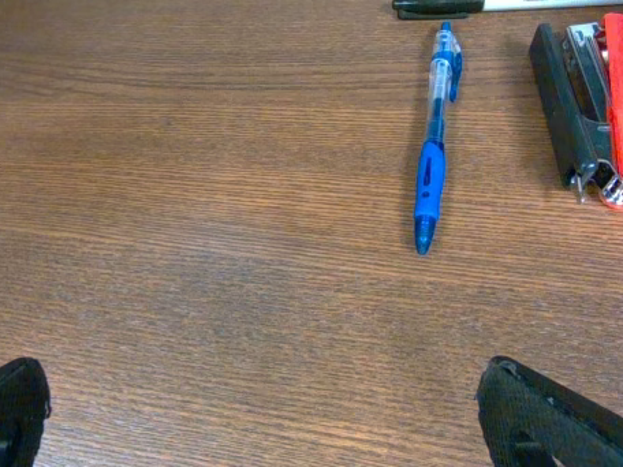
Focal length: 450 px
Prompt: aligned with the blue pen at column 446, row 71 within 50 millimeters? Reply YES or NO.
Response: NO.

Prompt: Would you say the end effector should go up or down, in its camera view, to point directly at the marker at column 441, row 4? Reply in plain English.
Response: To point right at the marker at column 441, row 4, the image-frame shift for the gripper is up.

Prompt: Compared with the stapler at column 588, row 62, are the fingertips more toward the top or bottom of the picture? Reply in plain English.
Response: The fingertips are nearer the bottom of the picture than the stapler at column 588, row 62.

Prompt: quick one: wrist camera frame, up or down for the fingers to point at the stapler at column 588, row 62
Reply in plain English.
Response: To point straight at the stapler at column 588, row 62, the robot's hand shifts in its camera picture up.

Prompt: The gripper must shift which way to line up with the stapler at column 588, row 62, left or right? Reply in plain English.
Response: Relative to the end effector, the stapler at column 588, row 62 falls on the right.

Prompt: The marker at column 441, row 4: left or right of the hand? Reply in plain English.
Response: Relative to my fingers, the marker at column 441, row 4 is on my right.

